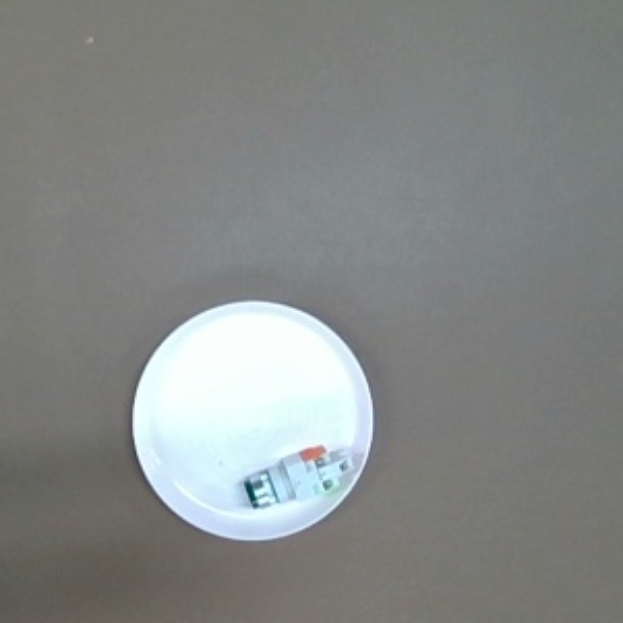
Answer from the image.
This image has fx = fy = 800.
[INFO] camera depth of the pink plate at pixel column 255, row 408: 62.8 cm
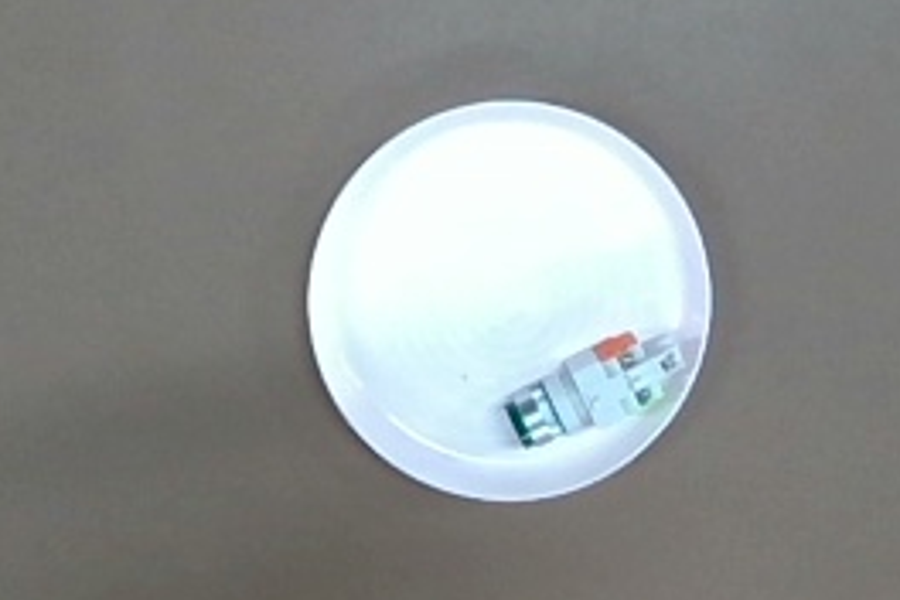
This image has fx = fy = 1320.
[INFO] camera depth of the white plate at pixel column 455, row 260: 61.4 cm
